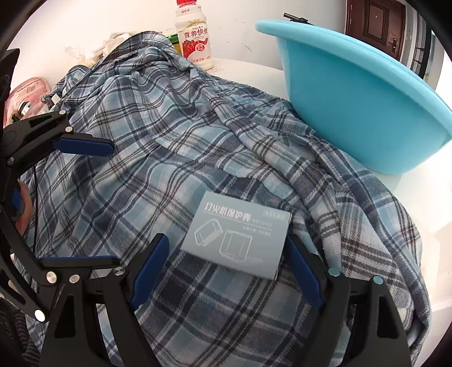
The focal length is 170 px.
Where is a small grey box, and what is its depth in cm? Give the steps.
Pixel: (231, 232)
Opposite edges: (191, 222), (283, 246)
Apparent span = √((283 - 191)² + (246 - 222)²) = 95 px
True span ≈ 6.1 cm
Distance = focal length · true span / apparent span = 170 · 6.1 / 95 = 10.9 cm
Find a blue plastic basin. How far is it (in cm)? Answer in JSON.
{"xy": [356, 96], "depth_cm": 8.2}
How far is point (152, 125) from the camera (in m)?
0.20
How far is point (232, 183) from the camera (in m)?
0.15
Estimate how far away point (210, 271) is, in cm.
11.2
